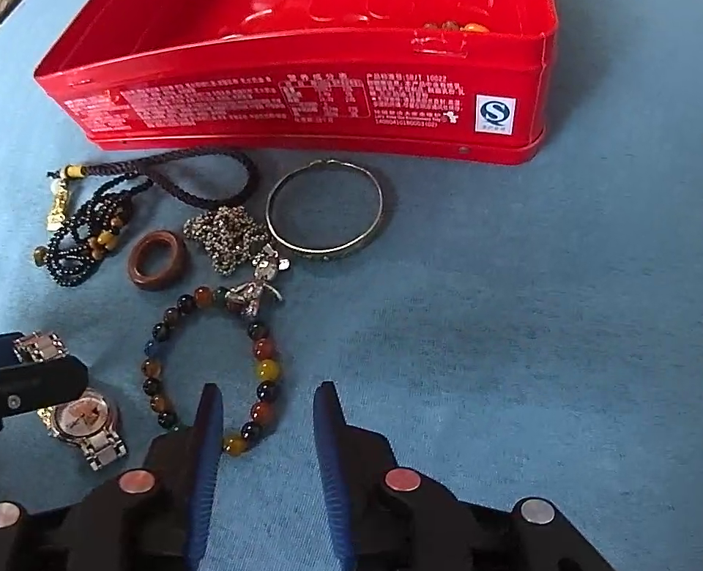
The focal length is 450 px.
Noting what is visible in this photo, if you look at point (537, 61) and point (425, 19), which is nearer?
point (537, 61)

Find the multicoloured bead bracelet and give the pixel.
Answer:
(213, 368)

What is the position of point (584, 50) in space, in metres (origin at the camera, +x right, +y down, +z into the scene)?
(0.128, -0.118, 0.189)

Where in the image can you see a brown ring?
(158,262)

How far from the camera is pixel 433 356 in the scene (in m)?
0.148

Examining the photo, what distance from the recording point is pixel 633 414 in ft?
0.418

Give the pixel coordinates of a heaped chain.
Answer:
(228,233)

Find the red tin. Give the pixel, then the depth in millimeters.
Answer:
(304, 105), 163 millimeters

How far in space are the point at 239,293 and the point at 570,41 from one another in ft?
0.691

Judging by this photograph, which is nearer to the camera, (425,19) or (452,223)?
(452,223)

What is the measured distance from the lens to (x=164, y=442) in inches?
3.39

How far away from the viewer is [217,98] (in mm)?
166

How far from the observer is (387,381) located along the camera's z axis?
14.7 centimetres

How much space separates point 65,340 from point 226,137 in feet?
0.395

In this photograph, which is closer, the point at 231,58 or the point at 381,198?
the point at 231,58

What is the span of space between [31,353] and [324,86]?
0.161 m

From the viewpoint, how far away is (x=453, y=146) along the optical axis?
169 mm

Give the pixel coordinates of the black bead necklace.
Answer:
(92, 236)

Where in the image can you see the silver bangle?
[326,207]

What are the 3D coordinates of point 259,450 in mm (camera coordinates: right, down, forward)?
(-30, 57, 144)

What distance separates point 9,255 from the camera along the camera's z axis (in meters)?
0.203

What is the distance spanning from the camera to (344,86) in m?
0.150

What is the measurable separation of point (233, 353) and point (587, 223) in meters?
0.144
